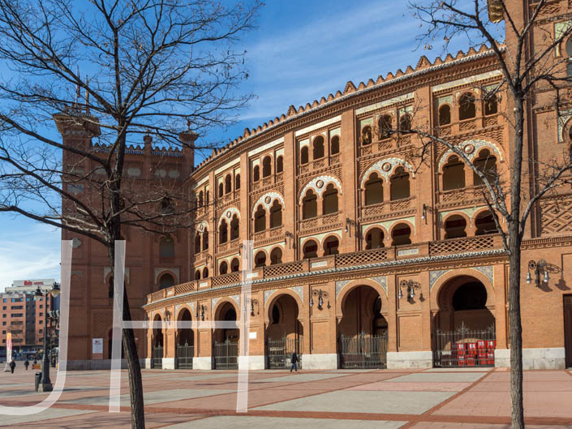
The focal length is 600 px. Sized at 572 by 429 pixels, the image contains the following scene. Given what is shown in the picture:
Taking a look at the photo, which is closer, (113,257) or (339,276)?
(113,257)

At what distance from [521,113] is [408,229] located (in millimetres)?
30159

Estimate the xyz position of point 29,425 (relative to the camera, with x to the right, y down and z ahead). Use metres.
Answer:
(-5.72, 4.71, 13.08)

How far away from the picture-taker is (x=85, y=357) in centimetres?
5113

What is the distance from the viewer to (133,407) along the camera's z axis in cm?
854

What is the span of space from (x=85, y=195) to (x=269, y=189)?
31.7 meters

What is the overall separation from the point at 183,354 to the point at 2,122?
127 ft

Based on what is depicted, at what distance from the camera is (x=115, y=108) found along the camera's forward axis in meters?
9.28

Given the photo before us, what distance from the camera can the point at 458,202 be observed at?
33.0 m

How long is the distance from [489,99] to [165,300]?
43077 millimetres

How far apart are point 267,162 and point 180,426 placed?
3271 centimetres

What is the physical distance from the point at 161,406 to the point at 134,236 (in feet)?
123

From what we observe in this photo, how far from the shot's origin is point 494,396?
15.5 meters

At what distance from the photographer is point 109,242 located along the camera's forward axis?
8.86 meters

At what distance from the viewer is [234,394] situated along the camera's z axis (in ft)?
63.7

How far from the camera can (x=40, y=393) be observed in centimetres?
2301

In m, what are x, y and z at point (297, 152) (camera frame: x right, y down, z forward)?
(0.75, -4.17, 40.94)

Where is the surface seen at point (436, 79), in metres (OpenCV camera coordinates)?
(8.36, -7.48, 34.07)

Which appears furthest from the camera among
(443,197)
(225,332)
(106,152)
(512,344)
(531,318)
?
(225,332)

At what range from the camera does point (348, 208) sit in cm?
3704

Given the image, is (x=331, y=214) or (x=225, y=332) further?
(x=225, y=332)

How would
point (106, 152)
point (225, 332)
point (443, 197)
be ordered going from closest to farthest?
point (106, 152), point (443, 197), point (225, 332)

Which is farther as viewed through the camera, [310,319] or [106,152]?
[310,319]
